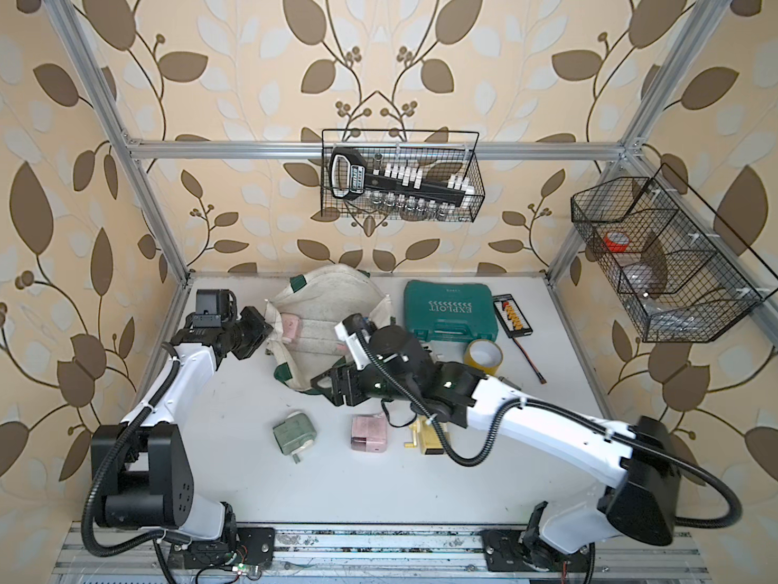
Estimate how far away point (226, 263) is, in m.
1.233
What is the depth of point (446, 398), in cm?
52.8
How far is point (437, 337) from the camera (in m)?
1.032
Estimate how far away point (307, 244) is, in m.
1.161
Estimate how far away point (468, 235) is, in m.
1.142
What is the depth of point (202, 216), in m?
1.098
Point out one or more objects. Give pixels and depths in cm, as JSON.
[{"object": "black socket wrench set", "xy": [383, 187], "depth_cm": 86.7}, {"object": "green plastic tool case", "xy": [438, 312], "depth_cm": 106.7}]
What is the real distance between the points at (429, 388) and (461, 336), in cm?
51.5
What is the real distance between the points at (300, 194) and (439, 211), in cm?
36.7
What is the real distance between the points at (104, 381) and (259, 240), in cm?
54.8
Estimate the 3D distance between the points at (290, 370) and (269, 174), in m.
0.502
